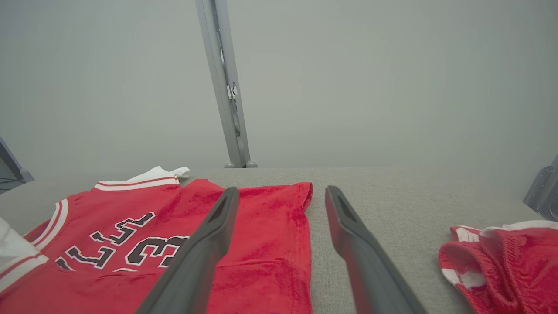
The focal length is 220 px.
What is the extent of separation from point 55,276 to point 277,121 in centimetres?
58.7

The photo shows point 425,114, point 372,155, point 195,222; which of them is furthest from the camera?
point 372,155

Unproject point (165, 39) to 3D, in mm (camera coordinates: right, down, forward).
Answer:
(-307, -373, 583)

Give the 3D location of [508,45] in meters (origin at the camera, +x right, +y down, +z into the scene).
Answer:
(0.566, -0.317, 0.488)

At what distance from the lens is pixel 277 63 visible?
0.590 meters

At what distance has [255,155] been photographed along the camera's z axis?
753 mm

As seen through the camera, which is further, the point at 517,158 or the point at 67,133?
the point at 67,133

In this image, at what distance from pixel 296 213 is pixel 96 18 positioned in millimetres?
775

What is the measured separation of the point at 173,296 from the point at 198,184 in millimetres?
275

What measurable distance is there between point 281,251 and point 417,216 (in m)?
0.192

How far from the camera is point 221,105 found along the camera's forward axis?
26.22 inches

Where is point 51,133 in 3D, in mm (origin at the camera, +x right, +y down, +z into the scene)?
(-862, -158, 790)

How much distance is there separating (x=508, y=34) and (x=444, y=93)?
0.183 meters

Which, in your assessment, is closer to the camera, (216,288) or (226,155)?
(216,288)

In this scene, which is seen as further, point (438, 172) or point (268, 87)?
point (268, 87)

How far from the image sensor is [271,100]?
644 mm

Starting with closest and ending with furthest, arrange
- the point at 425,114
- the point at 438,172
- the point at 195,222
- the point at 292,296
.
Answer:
the point at 292,296 → the point at 195,222 → the point at 438,172 → the point at 425,114

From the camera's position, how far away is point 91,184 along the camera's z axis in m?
0.443

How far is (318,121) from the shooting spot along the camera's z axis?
65.7cm

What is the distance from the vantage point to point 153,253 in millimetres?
248

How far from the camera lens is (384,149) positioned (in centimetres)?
67.3

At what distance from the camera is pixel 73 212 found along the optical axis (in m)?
0.305

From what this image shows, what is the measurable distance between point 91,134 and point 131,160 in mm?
162
